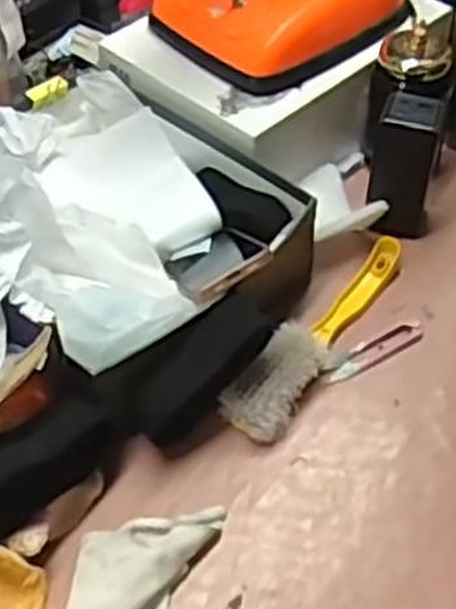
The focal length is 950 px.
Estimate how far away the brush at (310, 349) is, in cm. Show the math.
Edge pixels: (398, 240), (238, 430)
Actual span across the line of sight ≈ 21.1 cm
Span in pixels = √((398 − 238)² + (430 − 240)²) = 248 px
Depth = focal length × actual span / span in pixels = 950 × 21.1 / 248 = 80.8 cm
